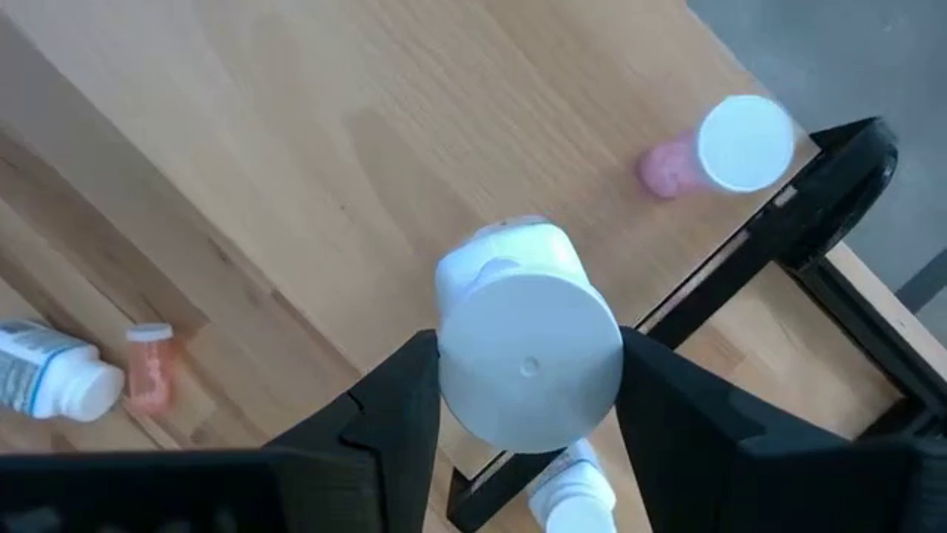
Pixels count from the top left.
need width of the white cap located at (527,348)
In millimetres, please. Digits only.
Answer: 36
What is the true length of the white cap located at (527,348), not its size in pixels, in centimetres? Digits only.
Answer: 5.7
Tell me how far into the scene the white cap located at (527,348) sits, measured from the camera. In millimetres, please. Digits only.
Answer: 97
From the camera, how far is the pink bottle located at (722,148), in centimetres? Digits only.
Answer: 12.9
